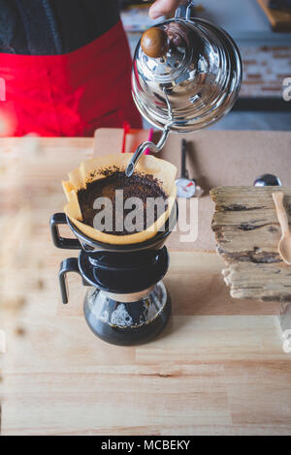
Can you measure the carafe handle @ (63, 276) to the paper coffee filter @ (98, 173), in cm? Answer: 13.3 cm
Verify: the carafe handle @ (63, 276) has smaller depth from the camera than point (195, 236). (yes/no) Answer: yes
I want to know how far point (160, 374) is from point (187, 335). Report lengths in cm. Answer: 6.5 cm
